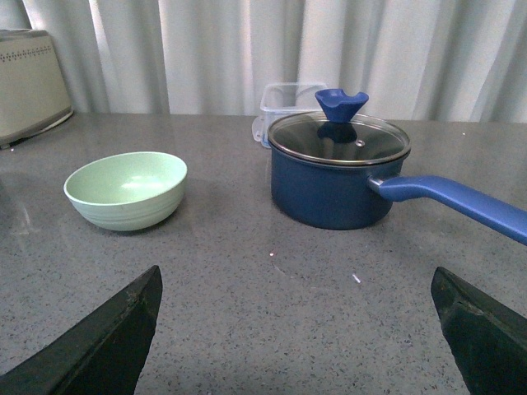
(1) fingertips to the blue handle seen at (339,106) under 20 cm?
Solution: No
